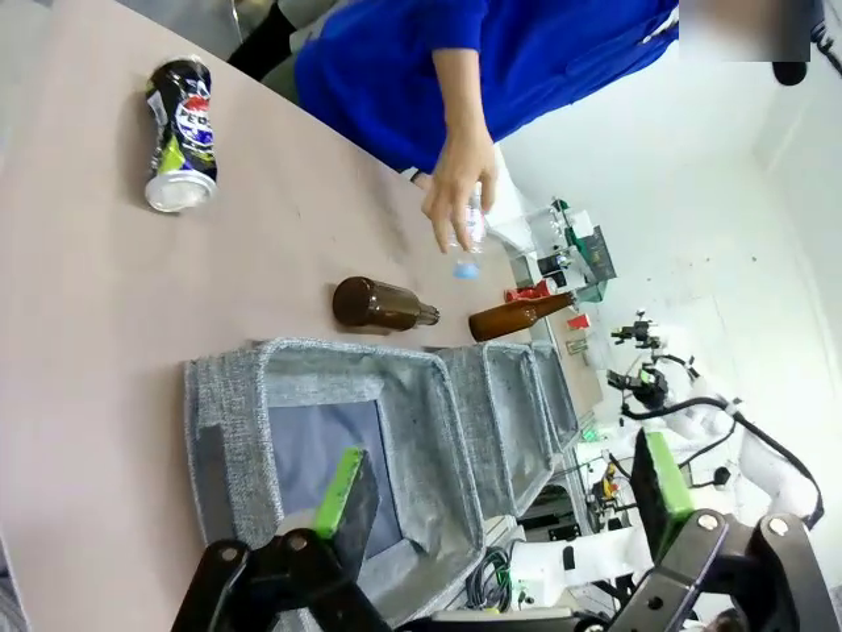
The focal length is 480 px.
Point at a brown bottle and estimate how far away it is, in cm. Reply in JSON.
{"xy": [363, 302], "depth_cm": 48.9}
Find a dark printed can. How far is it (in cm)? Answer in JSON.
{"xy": [182, 178], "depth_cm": 30.0}
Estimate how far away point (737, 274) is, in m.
2.982
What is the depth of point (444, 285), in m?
0.815
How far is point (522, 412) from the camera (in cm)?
80.7
